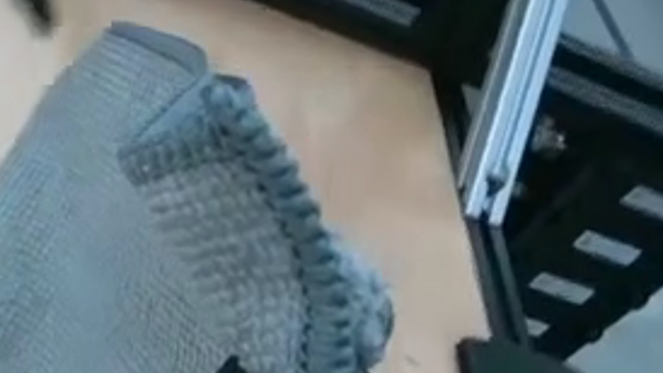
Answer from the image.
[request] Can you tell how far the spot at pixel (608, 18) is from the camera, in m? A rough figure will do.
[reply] Depth: 3.25 m.
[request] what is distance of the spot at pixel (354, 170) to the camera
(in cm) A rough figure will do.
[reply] Approximately 35 cm.
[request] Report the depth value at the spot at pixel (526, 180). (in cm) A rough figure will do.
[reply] It's about 50 cm away.
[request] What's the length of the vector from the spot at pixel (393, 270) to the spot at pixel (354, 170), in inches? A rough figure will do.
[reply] Around 2 in.
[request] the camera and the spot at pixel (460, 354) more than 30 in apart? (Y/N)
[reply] N
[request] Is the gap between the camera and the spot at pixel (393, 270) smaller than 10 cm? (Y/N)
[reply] N
